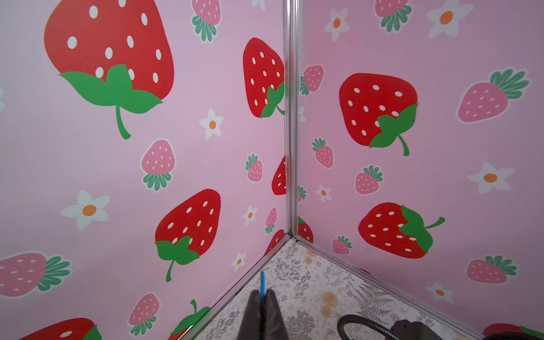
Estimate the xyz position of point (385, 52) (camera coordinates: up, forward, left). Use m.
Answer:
(0.238, 0.483, -0.245)

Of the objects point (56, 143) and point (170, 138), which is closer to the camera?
point (56, 143)

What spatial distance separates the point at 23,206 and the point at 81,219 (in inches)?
2.80

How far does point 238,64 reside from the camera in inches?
19.87

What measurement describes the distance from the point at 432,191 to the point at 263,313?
0.586 m

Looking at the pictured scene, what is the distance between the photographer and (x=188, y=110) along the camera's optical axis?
43.7cm

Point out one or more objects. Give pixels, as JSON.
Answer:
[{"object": "blue cable", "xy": [262, 280]}]

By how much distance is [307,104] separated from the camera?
65.4 centimetres

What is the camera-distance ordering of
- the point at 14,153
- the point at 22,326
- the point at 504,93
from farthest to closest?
1. the point at 504,93
2. the point at 22,326
3. the point at 14,153

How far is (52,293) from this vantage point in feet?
1.071

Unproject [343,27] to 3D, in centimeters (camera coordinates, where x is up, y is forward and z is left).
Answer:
(31.2, 52.0, -16.7)

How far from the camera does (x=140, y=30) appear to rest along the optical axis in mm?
343

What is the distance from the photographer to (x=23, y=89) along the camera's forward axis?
0.852 feet

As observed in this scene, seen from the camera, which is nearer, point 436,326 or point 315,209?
point 436,326

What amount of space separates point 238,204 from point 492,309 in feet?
2.226

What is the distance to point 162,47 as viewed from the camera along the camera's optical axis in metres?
0.372

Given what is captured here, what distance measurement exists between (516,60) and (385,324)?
584 millimetres

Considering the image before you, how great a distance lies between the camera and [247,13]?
1.610 ft
